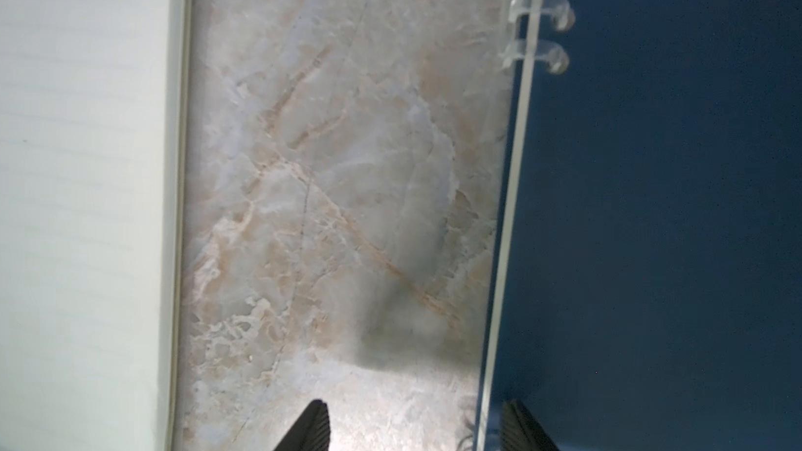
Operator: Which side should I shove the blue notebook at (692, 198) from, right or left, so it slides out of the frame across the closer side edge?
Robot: left
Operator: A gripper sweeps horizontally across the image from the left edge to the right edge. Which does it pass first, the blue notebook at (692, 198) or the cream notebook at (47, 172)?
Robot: the cream notebook
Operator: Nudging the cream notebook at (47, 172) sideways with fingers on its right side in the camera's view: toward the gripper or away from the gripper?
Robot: away from the gripper
